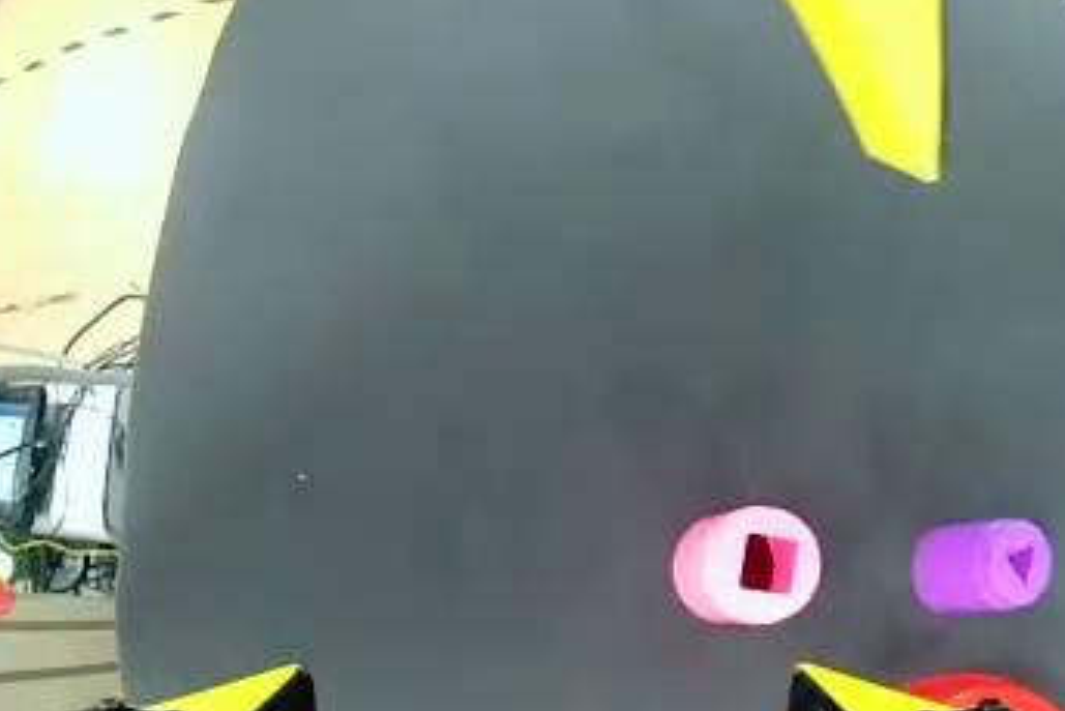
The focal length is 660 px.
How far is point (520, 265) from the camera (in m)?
0.26
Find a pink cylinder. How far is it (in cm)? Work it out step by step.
Location: (746, 563)
Edges: (746, 507), (746, 625)
Apparent size = 625 - 507 = 118 px
Actual size: about 3.5 cm
Depth = focal length * actual size / apparent size = 660 * 3.5 / 118 = 19.6 cm
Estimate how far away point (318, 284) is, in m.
0.26
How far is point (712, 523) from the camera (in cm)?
20.2
